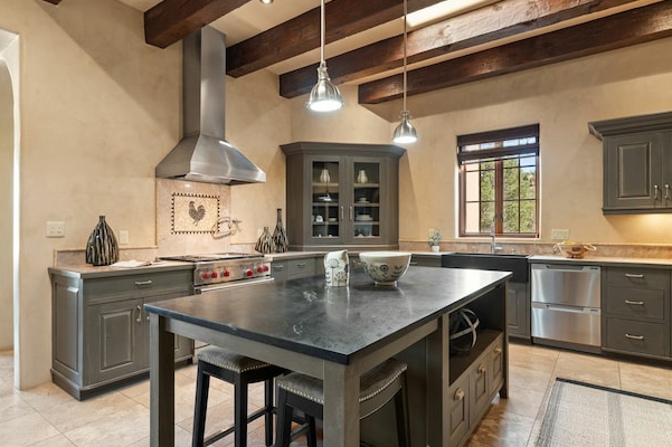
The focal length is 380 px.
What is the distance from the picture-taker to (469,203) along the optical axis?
4892 millimetres

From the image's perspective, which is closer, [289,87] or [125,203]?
[125,203]

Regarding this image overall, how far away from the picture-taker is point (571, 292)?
358 cm

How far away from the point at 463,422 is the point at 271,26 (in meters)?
3.72

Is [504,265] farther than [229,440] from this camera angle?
Yes

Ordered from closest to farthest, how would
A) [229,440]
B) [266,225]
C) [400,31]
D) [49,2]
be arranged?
[229,440] < [49,2] < [400,31] < [266,225]

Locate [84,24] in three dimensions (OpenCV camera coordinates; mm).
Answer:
(-2071, -1643, 3112)

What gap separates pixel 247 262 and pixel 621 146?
3.68m

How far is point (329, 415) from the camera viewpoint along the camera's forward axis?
106cm

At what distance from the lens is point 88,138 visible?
124 inches

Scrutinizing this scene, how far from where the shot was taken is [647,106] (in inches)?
145

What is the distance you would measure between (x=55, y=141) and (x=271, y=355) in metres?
2.84

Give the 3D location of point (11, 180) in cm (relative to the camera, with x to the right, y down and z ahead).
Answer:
(-328, -44, 383)

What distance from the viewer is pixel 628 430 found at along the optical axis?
87.3 inches

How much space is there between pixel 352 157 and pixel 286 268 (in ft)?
5.65

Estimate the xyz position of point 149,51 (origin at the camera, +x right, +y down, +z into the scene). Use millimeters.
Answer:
(-1752, -1611, 3547)

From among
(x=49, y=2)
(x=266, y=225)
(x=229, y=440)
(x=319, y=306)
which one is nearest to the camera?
(x=319, y=306)

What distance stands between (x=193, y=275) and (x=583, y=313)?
11.7ft

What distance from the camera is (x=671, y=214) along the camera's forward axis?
11.4 feet

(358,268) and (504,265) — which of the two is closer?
(358,268)

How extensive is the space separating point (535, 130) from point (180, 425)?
4.47 meters

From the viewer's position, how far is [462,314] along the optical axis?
2245 mm

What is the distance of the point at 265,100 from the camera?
4759 mm
